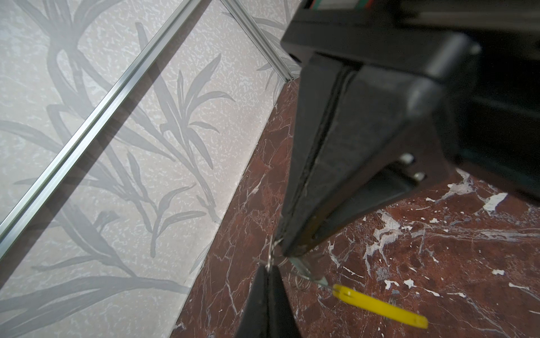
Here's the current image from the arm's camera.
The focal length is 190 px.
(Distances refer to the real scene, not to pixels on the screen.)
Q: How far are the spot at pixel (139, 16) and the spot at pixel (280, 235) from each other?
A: Straight line: 66 cm.
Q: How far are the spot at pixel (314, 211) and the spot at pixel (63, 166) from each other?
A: Straight line: 54 cm.
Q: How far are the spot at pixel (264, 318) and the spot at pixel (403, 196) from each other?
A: Straight line: 7 cm.
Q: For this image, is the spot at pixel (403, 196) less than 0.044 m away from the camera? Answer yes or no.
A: No.
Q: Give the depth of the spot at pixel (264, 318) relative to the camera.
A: Approximately 6 cm.
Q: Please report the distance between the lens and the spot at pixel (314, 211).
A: Somewhere near 7 cm.
